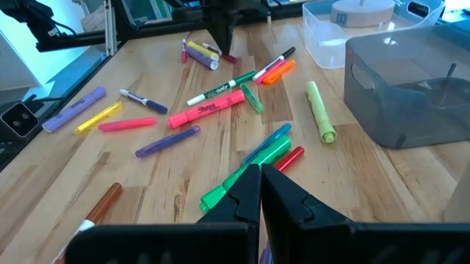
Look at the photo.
A horizontal scan of the image sees the purple marker seen at 167,141 before the red marker seen at 288,159. At which edge, right or left, does the scan finish?
Right.
Taking leftward in the camera view as positive, is the sideways position of the purple marker seen at 167,141 minus that of the gripper positive or negative?
Positive.
